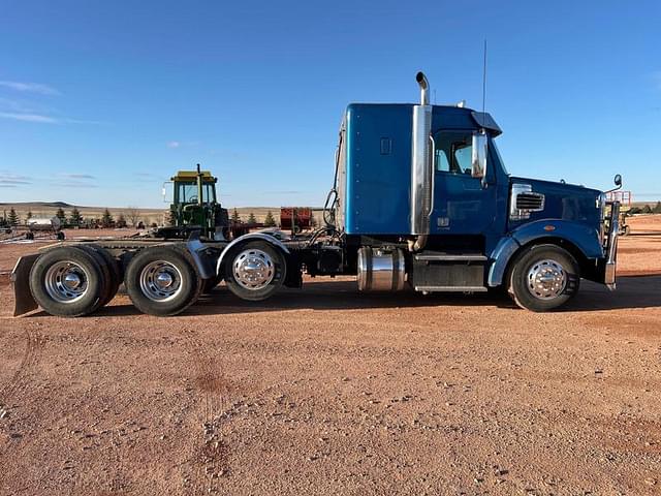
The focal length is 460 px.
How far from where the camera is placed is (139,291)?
22.0 feet

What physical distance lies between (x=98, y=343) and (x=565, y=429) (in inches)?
188

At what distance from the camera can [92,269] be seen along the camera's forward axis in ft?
21.6

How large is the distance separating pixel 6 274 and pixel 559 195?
1212 cm

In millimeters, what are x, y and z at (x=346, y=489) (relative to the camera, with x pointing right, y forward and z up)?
(89, 2555, -1346)

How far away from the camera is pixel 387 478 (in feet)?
8.68

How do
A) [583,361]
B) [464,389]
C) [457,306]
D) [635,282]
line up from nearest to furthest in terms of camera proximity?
[464,389], [583,361], [457,306], [635,282]

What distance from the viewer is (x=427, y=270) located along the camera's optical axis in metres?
7.00

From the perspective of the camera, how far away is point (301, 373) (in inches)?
169

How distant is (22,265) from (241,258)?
313cm

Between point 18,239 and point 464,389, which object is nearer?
point 464,389

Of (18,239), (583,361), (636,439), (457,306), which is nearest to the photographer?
(636,439)

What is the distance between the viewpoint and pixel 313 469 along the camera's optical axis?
2.74 m

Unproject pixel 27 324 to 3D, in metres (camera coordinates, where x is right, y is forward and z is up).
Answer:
(-4.04, 6.10, -1.03)

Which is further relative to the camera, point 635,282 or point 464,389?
point 635,282

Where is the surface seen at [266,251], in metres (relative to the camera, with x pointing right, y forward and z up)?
(-0.98, 7.06, -0.06)

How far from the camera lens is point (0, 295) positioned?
823 cm

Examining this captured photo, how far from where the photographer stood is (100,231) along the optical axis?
37.8 meters

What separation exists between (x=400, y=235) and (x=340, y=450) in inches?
175

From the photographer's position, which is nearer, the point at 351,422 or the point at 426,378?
the point at 351,422

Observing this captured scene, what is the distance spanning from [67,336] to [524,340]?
216 inches

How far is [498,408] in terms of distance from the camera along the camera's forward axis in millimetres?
3568

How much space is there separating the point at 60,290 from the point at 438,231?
224 inches
